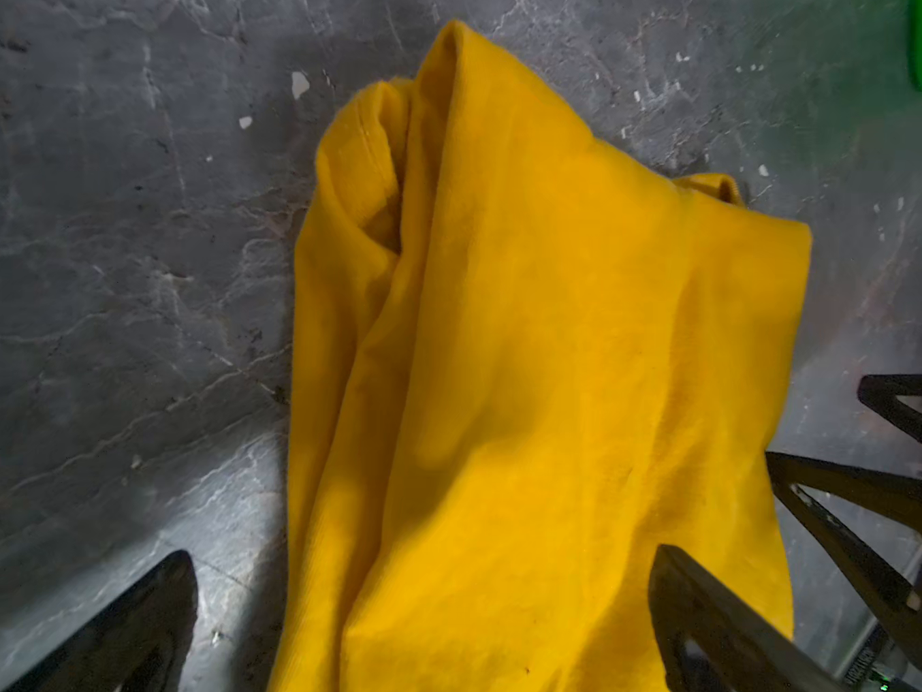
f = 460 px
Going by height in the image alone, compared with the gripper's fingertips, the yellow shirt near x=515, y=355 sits higher.
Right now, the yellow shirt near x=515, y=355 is 5.3 cm from the gripper tips.
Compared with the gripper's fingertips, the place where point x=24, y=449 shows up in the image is higher.
